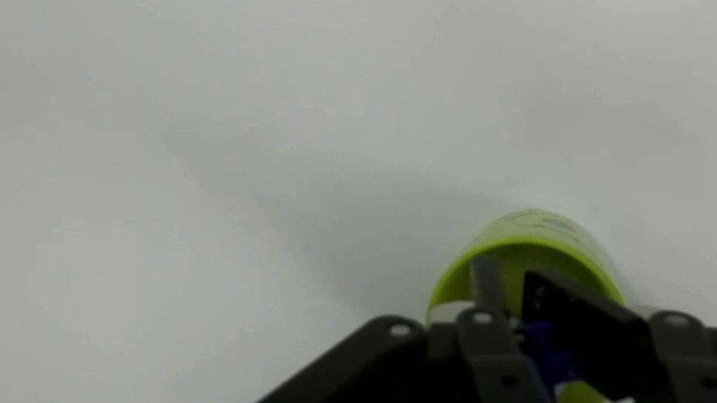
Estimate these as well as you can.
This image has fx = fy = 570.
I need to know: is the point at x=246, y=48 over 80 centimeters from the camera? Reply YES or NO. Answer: NO.
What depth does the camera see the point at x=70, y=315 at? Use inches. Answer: It's 17.5 inches away.
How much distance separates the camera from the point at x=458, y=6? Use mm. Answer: It's about 317 millimeters away.
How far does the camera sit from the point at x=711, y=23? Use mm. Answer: 275 millimeters, roughly.
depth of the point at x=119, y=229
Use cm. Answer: I'd estimate 41.7 centimeters.
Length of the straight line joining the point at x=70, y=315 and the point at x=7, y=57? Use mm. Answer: Roughly 187 millimeters.
